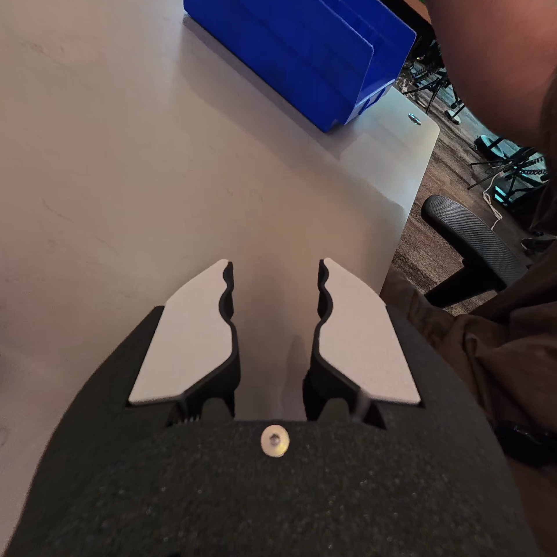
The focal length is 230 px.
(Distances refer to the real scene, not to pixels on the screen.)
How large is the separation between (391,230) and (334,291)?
9.51 inches

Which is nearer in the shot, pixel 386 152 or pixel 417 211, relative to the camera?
pixel 386 152

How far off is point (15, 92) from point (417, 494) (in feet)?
1.086

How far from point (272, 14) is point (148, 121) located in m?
0.204

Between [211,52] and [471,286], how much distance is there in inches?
21.16

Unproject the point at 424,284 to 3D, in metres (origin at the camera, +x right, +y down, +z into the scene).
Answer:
(0.860, 0.033, 1.373)

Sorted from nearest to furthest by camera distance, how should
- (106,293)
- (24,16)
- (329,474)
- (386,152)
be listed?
(329,474) → (106,293) → (24,16) → (386,152)

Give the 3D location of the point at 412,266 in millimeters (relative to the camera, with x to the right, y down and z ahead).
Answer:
(799, -70, 1394)

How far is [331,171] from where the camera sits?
30.4cm

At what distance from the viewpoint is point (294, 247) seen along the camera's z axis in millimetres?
227

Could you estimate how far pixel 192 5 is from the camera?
0.318 meters

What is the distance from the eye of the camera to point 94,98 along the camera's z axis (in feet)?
0.697

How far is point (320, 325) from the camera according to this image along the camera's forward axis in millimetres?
83

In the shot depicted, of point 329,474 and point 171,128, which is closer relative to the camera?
point 329,474

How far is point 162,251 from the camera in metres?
0.177

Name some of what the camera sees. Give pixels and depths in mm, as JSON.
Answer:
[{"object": "black chair armrest", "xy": [470, 235], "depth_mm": 353}, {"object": "bare grey table", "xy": [120, 150], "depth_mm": 200}]

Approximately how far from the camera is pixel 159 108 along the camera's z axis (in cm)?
23.7

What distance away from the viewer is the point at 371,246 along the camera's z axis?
27.1cm
